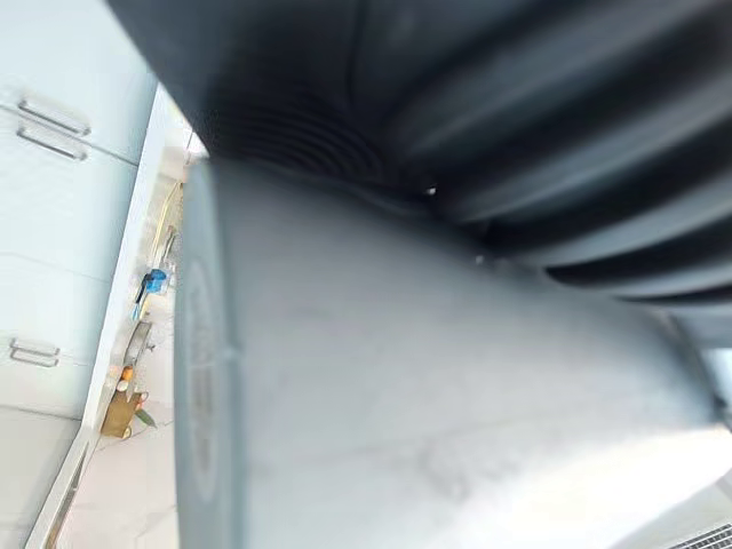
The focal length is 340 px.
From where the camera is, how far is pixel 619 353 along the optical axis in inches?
3.08

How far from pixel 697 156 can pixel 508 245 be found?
0.03 metres

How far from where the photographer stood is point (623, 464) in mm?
70

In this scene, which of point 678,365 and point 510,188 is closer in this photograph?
point 510,188

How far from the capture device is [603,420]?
0.07 metres

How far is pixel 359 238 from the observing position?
0.200 ft

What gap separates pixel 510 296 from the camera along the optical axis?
0.226ft

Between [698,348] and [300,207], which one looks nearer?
[300,207]

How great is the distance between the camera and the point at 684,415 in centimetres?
8.0

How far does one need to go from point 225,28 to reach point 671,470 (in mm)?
119

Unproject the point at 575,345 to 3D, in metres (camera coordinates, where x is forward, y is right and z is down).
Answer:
(0.072, 0.042, 0.013)

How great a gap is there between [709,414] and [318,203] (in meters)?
0.10

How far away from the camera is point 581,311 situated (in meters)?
0.07

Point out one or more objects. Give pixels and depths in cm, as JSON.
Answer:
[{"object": "cup", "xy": [435, 400], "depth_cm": 5.9}]

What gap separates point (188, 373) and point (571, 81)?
84 millimetres

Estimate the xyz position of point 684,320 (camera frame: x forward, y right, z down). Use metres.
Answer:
(0.091, 0.082, 0.010)

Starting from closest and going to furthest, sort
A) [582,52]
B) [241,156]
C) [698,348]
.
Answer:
1. [582,52]
2. [241,156]
3. [698,348]

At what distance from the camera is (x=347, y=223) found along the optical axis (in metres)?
0.06
